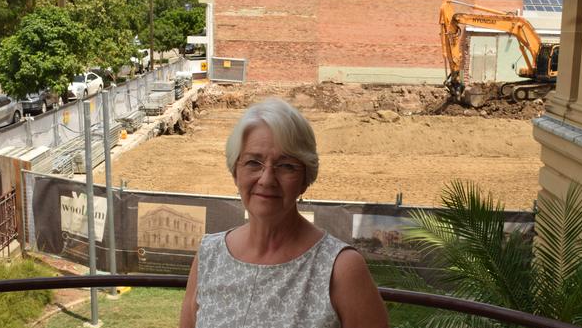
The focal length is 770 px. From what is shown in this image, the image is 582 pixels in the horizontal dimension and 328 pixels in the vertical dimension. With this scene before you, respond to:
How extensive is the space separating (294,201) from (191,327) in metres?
0.60

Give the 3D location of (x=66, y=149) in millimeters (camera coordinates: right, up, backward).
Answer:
(-6639, 430, -22963)

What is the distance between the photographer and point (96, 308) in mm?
13567

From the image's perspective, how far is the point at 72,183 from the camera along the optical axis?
52.2ft

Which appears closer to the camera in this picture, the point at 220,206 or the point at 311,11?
the point at 220,206

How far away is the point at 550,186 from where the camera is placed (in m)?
12.1

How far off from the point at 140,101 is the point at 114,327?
76.6 feet

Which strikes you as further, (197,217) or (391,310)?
(197,217)

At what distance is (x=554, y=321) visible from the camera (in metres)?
2.85

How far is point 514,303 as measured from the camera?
6.95m

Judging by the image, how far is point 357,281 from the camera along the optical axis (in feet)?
8.05

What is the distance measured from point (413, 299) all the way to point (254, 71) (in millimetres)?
50807

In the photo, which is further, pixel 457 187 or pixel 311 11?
pixel 311 11

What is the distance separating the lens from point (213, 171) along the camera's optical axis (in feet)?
90.6

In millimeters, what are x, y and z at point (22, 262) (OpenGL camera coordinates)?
(-5058, -1856, -14658)

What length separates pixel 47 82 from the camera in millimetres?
33234

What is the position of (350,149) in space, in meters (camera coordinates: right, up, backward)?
(2.53, 0.62, -32.77)

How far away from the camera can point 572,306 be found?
20.9 ft

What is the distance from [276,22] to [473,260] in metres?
47.1

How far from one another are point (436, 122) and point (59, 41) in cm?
1790

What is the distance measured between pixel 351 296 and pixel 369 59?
52.2 metres

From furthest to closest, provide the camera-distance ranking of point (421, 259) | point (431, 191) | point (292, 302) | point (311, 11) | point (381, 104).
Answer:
1. point (311, 11)
2. point (381, 104)
3. point (431, 191)
4. point (421, 259)
5. point (292, 302)

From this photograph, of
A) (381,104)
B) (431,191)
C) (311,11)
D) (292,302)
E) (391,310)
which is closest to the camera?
(292,302)
